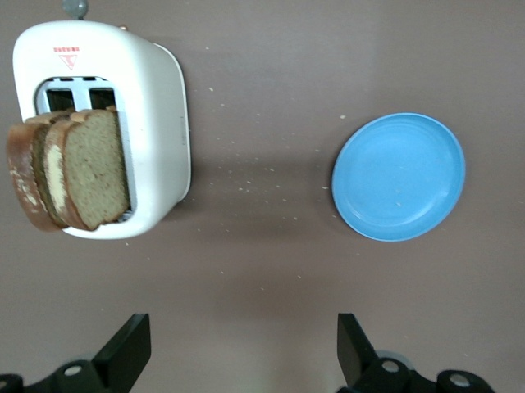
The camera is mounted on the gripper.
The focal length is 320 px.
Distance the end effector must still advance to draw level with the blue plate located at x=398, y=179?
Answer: 336 millimeters.
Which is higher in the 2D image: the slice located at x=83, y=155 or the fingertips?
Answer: The slice located at x=83, y=155.
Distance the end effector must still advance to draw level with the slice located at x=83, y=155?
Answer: 119 millimeters.
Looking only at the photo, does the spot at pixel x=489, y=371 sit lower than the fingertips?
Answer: Yes.
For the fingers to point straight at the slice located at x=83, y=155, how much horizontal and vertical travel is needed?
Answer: Left: 149 millimeters, then up: 91 millimeters.
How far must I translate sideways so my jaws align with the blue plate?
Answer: Right: 217 millimeters.
